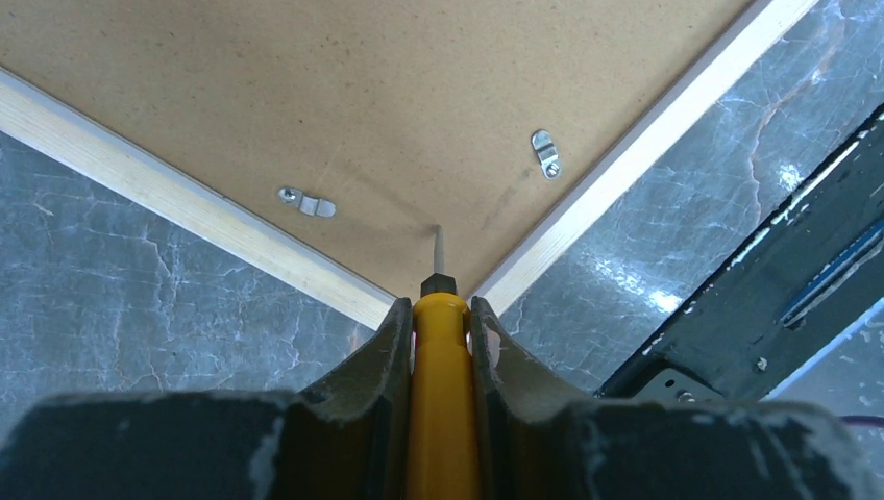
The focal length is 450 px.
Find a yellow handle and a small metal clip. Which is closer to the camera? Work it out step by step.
Yellow handle: at (443, 445), depth ≈ 8.4 cm
Small metal clip: at (311, 205), depth ≈ 18.4 cm
Comparison: 8.4 < 18.4
Closer: yellow handle
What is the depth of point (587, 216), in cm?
19.9
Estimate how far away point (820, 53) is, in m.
0.200
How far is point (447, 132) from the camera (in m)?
0.179
